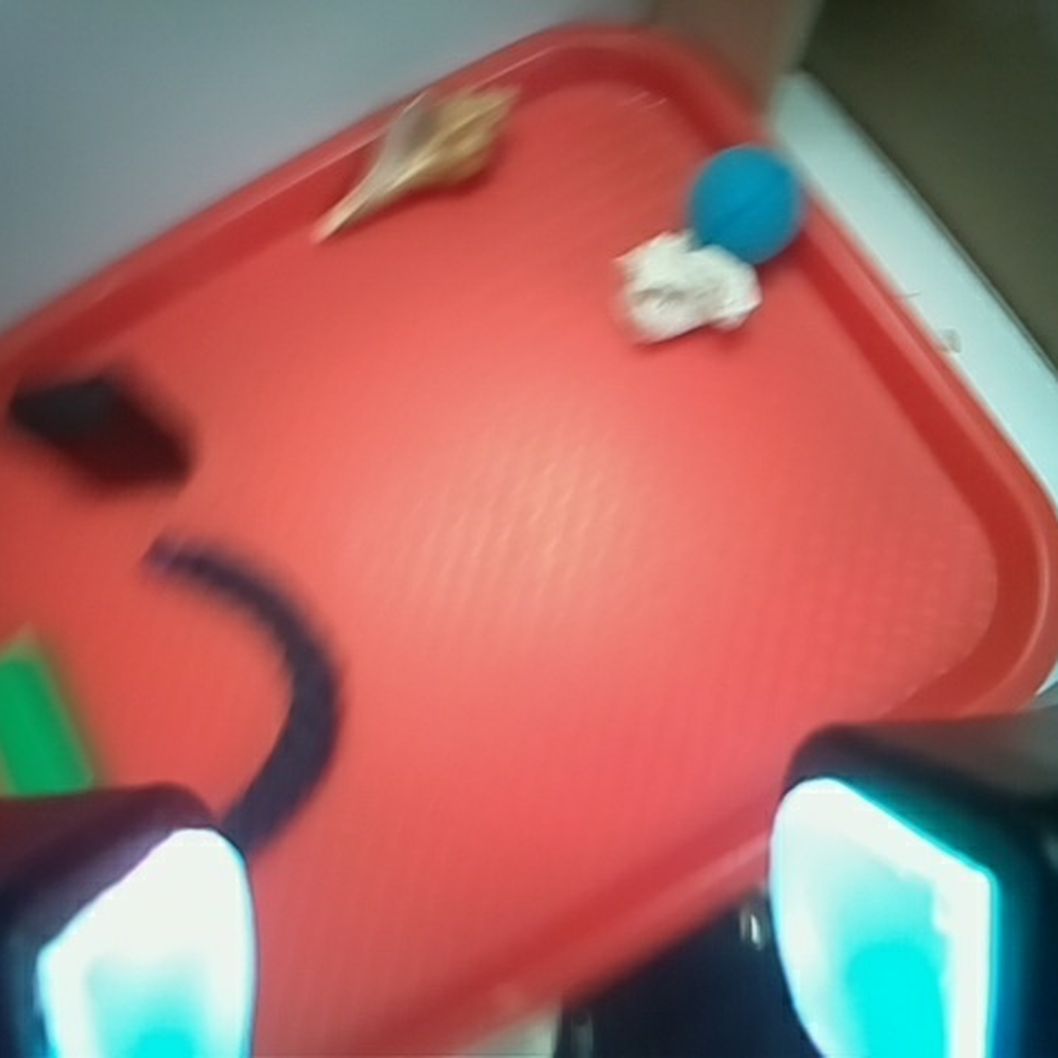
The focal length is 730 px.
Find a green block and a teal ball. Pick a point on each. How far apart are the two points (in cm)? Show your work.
Green block: at (31, 750), depth ≈ 23.9 cm
Teal ball: at (746, 197), depth ≈ 23.8 cm
Gap across the image ≈ 30.6 cm
Depth gap = 23.9 - 23.8 = 0.1 cm
Total distance = √(gap across the image² + depth gap²) = √(30.6² + 0.1²) = 30.6 cm
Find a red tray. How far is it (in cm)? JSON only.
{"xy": [600, 563], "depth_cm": 24.9}
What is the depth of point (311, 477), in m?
0.263
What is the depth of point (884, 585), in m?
0.241
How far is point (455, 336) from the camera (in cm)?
27.1
